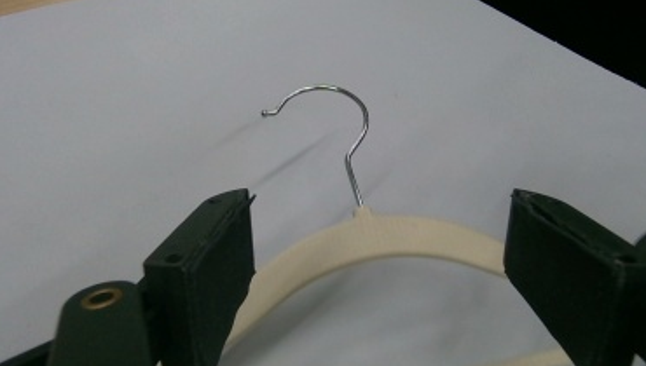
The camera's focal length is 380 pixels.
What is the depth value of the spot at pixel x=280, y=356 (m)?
roughly 0.161m

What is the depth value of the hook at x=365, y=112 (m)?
roughly 0.259m

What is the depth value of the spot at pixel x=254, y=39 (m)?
roughly 0.301m

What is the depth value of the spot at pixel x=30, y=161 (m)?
roughly 0.205m

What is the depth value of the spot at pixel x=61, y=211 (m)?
roughly 0.189m

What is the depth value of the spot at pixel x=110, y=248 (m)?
roughly 0.181m

